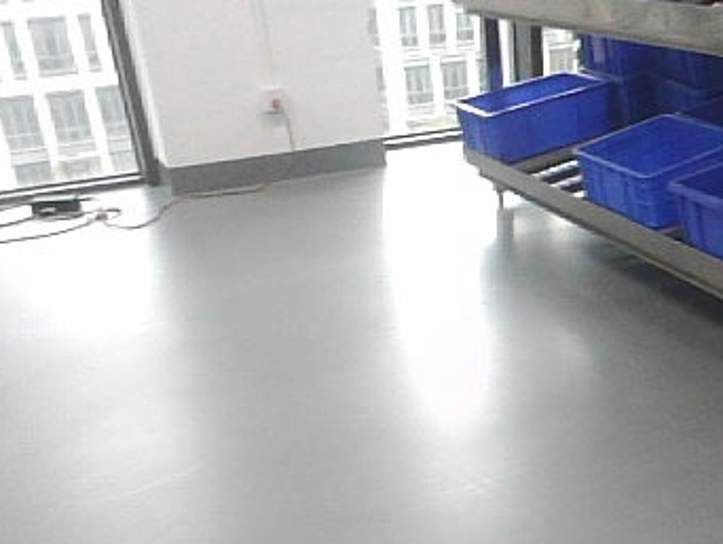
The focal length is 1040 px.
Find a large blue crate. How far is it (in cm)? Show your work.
Position in the image: (538, 115)
Edges: (463, 137), (616, 94)
Span in the image = sqrt((616 - 463)**2 + (137 - 94)**2) = 159 px
Actual span ~ 49.3 cm
Distance = focal length * actual span / span in the image = 1040 * 49.3 / 159 = 322.5 cm
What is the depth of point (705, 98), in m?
2.873
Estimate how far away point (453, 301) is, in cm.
274.7
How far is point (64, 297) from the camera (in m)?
2.990
